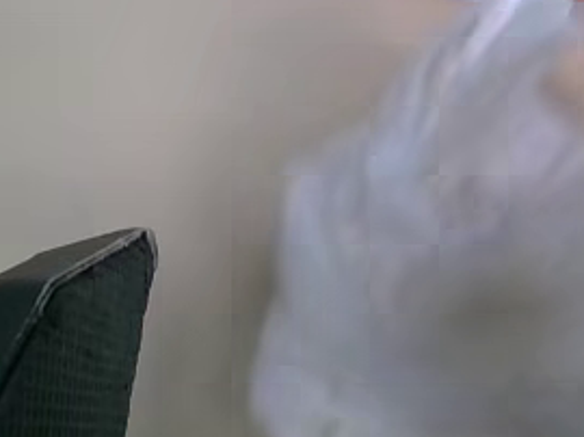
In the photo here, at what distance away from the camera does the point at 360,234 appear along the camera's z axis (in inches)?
4.90

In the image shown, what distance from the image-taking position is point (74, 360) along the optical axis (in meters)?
0.079

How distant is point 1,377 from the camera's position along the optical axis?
0.066 meters

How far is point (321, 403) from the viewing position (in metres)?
0.124

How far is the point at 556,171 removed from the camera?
0.405 feet

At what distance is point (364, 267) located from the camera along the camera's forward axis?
0.124 metres

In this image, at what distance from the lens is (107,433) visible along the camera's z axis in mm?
87

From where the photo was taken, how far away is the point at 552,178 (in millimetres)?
123
